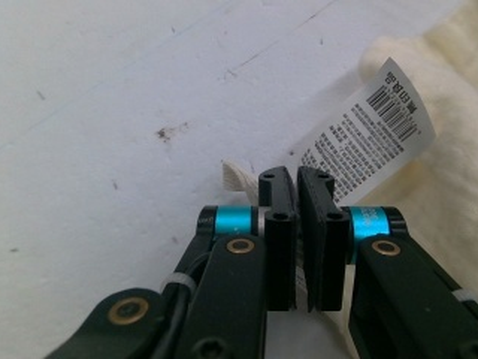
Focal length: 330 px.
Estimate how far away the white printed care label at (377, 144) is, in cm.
11.6
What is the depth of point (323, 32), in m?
0.158
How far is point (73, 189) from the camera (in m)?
0.121
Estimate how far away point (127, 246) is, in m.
0.114
